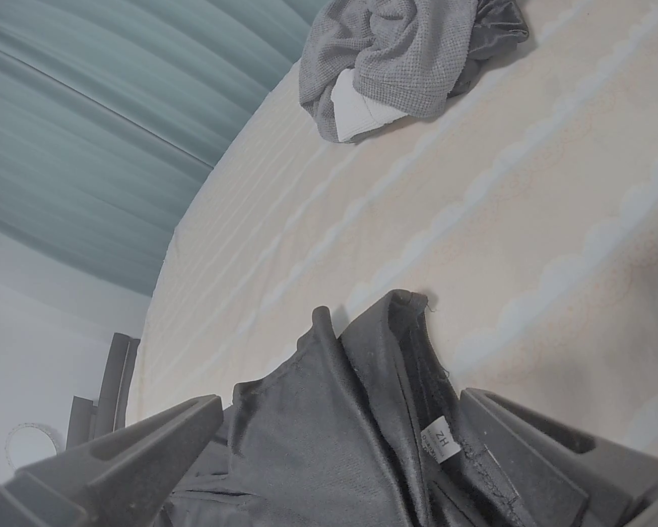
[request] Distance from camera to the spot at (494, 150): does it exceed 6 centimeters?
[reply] yes
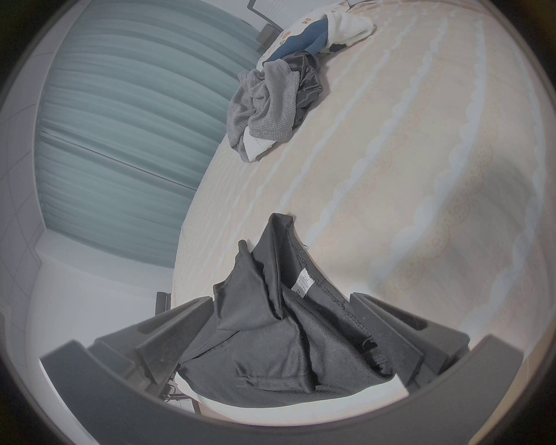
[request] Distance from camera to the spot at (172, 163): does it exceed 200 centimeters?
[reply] no
